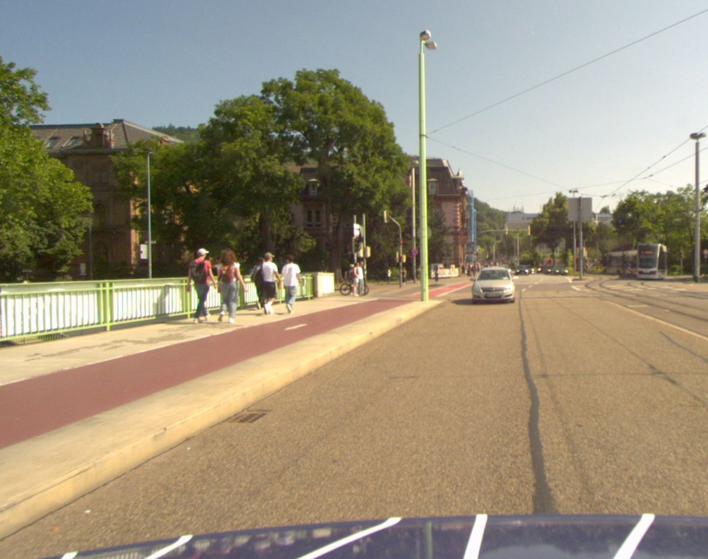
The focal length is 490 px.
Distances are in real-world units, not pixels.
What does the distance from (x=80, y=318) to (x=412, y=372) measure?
22.7ft

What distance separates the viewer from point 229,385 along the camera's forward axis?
278 inches

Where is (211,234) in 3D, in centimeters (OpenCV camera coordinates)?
(-1142, -395, 4765)

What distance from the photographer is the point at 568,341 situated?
933 centimetres

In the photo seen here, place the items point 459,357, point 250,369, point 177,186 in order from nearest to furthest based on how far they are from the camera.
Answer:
point 250,369 < point 459,357 < point 177,186

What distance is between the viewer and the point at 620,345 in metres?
8.64

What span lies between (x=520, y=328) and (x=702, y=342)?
440 centimetres

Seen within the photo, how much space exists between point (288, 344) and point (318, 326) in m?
2.75

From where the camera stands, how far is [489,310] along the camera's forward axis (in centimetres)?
1693

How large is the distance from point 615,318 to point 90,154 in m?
68.3

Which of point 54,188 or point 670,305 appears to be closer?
point 670,305

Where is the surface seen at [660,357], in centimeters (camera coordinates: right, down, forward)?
(505, 131, 718)

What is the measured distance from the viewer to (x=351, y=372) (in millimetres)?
8130

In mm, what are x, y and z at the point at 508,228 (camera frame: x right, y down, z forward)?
(19450, -6400, 58636)

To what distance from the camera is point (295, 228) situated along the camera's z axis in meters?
65.2

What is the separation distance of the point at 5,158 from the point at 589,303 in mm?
32067

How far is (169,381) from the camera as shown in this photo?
294 inches

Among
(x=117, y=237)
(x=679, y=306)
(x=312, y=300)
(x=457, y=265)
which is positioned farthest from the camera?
(x=117, y=237)

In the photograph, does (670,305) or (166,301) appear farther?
(670,305)

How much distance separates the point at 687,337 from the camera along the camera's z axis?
8.79 metres

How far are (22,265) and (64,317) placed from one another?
48153 millimetres

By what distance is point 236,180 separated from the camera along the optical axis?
43.8 m

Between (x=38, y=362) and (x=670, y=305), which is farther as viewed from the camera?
(x=670, y=305)
